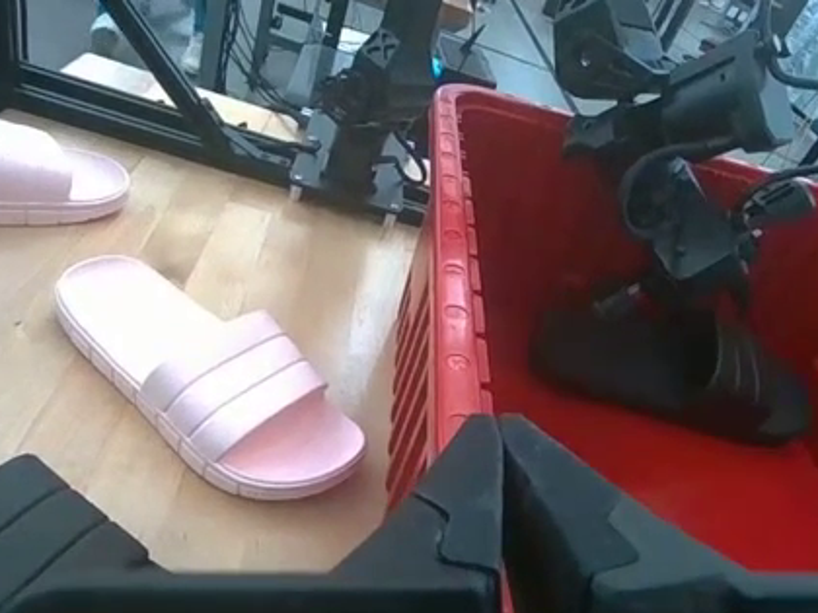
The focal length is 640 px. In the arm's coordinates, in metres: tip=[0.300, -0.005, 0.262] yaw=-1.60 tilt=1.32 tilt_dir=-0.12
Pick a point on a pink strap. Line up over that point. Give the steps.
Pink strap: pixel (260, 405)
Spot straight below the gripper: below the picture
Offset right in the picture ≈ -0.052 m
Offset up in the picture ≈ 0.219 m
Picture right, in the arm's axes = (cos(yaw), sin(yaw)) = (cos(-1.60), sin(-1.60)) = (-0.029, -1.000)
Picture up, in the arm's axes = (-sin(yaw), cos(yaw)) = (1.000, -0.029)
Move = offset right × picture right + offset up × picture up = -0.052 × (-0.029, -1.000) + 0.219 × (1.000, -0.029) = (0.221, 0.046) m
Goal = tip + move = (0.300, -0.005) + (0.221, 0.046) = (0.521, 0.041) m
Length of the move = √(0.221² + 0.046²) = 0.226 m
Lined up to begin with (within 0.02 m)? 0.226 ≥ 0.02, so no
